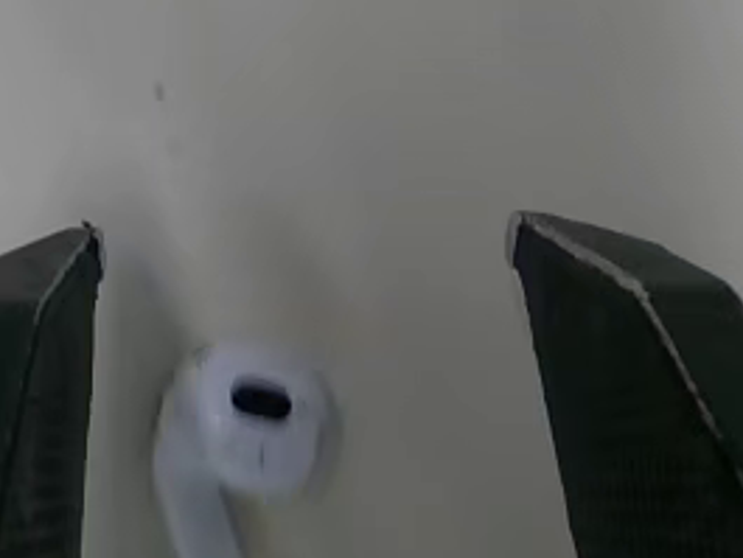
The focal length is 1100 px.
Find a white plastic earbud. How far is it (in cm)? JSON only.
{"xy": [248, 410], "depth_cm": 11.1}
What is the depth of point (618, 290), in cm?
7.9
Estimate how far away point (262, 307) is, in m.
0.112
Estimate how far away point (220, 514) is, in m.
0.110
